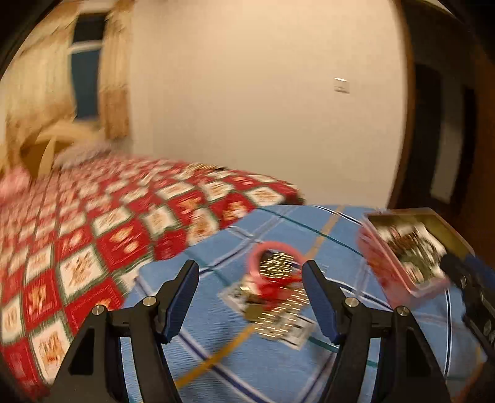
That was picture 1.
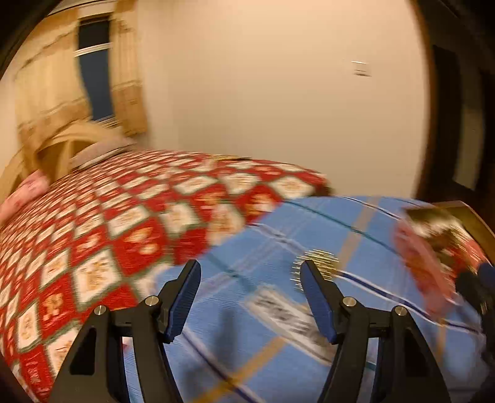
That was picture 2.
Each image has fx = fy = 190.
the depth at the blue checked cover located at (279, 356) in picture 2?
approx. 0.120 meters
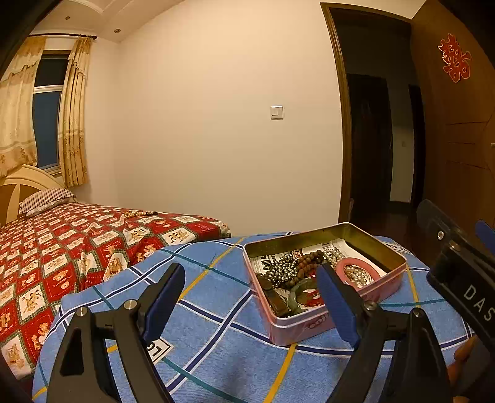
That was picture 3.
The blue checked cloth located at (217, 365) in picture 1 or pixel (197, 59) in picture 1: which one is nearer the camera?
the blue checked cloth located at (217, 365) in picture 1
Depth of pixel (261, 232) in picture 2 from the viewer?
approx. 0.245 meters
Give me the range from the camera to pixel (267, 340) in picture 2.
approx. 0.133 meters
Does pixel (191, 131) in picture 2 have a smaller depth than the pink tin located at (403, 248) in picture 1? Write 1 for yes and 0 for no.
0
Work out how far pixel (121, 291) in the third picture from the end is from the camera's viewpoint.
approx. 0.185 meters
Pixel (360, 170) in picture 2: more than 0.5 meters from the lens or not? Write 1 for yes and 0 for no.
1
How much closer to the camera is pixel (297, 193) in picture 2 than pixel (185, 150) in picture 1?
1.497 meters
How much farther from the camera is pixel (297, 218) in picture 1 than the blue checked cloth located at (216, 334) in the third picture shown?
0.129 meters
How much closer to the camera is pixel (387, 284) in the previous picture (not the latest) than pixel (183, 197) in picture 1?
0.231 meters
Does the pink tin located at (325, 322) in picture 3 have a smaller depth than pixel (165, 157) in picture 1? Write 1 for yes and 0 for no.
1
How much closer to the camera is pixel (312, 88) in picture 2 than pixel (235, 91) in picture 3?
0.155 meters
